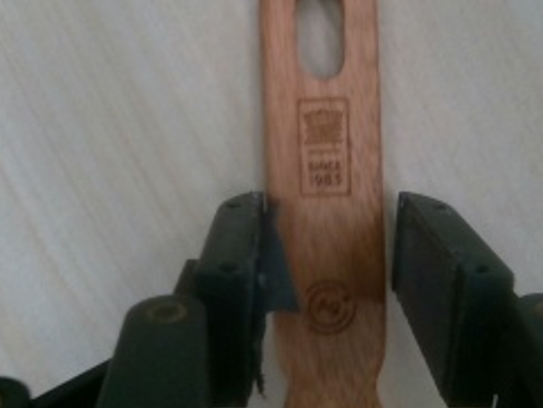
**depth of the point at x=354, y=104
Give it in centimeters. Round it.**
9cm

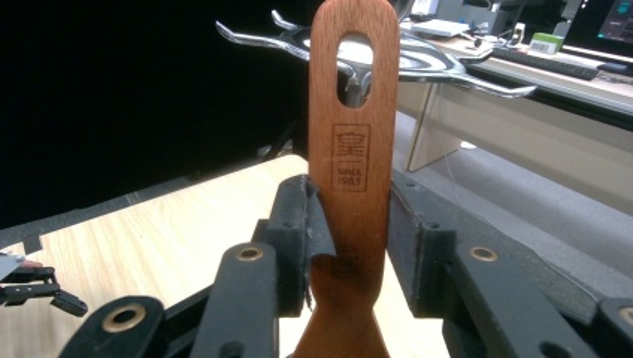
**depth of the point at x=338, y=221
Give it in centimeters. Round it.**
10cm

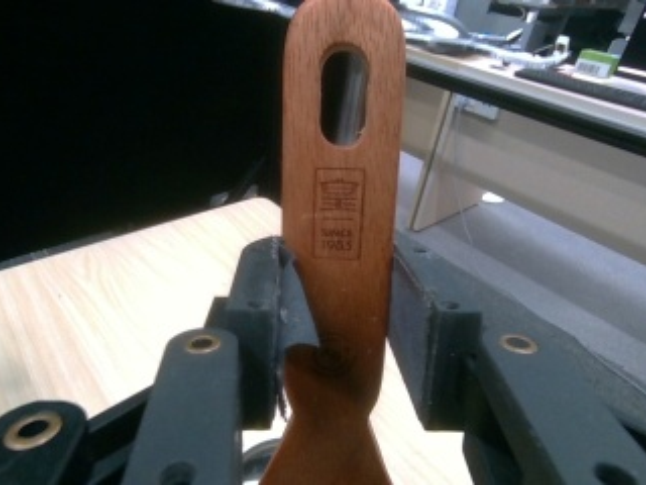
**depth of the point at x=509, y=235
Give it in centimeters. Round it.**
205cm

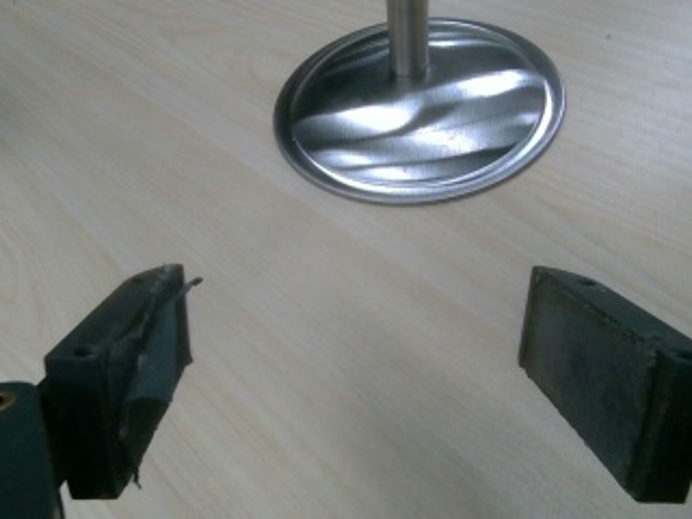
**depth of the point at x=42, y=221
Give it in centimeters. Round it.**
24cm

